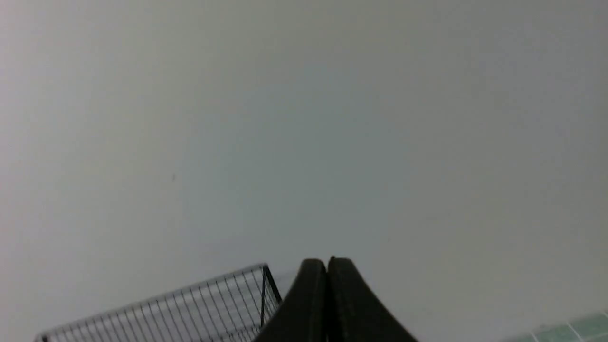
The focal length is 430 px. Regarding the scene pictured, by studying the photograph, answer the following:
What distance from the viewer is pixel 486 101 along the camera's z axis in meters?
0.476

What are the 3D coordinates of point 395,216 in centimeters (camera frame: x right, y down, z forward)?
(9.7, 4.5, 50.5)

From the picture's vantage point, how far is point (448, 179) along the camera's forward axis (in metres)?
0.494

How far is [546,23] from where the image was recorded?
0.459 meters

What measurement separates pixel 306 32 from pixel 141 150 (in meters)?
0.231

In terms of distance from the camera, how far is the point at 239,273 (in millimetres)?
532

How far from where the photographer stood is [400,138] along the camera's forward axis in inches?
19.14

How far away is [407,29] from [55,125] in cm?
40.9

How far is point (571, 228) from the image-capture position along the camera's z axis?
19.85 inches

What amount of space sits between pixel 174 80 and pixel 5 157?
0.223m

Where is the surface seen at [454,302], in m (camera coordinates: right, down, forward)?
(0.173, 0.151, 0.527)

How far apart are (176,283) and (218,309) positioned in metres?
0.061

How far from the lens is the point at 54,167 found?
1.658 ft

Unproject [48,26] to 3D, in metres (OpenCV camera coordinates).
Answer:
(-0.290, -0.167, 0.473)

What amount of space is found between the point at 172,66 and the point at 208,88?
45mm

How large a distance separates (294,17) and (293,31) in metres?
0.014

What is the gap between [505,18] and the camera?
1.506ft

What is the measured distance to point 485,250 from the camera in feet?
1.681
